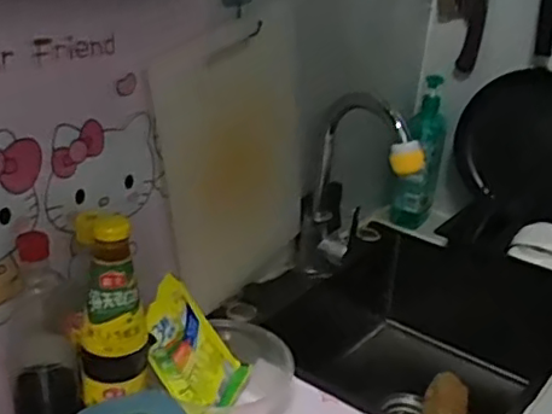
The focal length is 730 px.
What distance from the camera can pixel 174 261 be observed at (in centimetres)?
94.4

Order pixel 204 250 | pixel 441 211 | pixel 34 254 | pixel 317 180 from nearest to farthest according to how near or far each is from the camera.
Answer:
pixel 34 254 → pixel 204 250 → pixel 317 180 → pixel 441 211

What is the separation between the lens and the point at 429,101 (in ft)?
4.15

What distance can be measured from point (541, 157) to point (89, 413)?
808 mm

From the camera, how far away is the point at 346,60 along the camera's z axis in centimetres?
135.4

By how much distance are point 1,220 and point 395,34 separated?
82.4 cm

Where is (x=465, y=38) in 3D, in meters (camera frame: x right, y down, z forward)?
(0.322, -0.287, 1.228)

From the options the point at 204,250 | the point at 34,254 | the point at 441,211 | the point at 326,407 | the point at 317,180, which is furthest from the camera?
the point at 441,211

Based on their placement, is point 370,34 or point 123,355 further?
point 370,34

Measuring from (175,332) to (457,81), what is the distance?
0.71m

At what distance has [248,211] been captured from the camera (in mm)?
1039

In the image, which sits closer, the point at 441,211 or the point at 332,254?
the point at 332,254

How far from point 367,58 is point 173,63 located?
59.3cm

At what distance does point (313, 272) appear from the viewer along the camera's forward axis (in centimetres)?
115.2

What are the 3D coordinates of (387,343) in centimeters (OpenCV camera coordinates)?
(20.3, 24.9, 131.2)

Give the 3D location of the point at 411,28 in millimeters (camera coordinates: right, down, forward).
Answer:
(240, -317, 1287)

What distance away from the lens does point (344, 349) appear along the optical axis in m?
1.34

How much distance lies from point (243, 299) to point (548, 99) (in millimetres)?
579

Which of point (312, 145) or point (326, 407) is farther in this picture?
point (312, 145)

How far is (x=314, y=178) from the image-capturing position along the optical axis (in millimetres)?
1092

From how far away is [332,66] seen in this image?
1.36 m

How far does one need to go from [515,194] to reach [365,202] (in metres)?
0.28

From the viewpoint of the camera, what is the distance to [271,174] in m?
1.05
